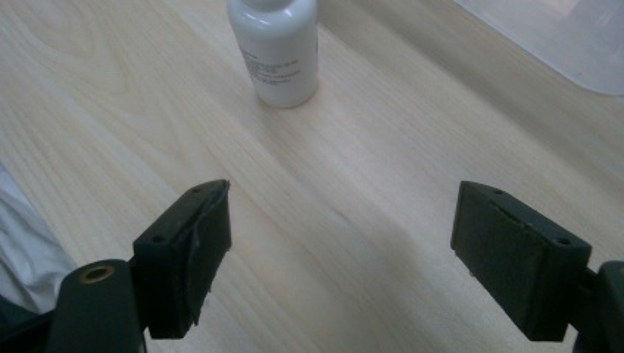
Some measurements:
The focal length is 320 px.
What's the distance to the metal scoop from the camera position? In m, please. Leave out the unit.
Not in the image
